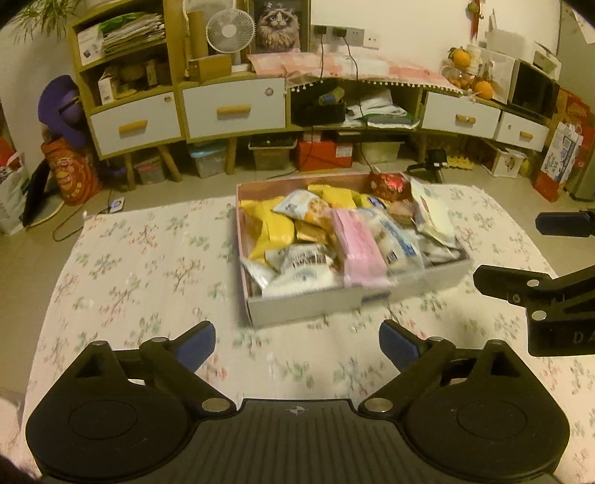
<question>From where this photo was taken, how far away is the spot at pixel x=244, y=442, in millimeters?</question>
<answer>Estimated at 48 millimeters.</answer>
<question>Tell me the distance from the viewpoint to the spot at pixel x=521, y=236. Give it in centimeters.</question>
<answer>The depth is 37.8 centimeters.</answer>
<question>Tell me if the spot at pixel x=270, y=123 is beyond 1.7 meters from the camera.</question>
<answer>no</answer>
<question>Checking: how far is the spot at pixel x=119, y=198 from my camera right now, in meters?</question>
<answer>The camera is 0.997 meters from the spot at pixel x=119, y=198.</answer>
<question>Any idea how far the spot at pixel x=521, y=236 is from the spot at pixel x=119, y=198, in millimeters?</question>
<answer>Roughly 1335 millimeters in a straight line.</answer>
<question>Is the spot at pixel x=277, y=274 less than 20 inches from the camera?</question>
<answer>yes</answer>
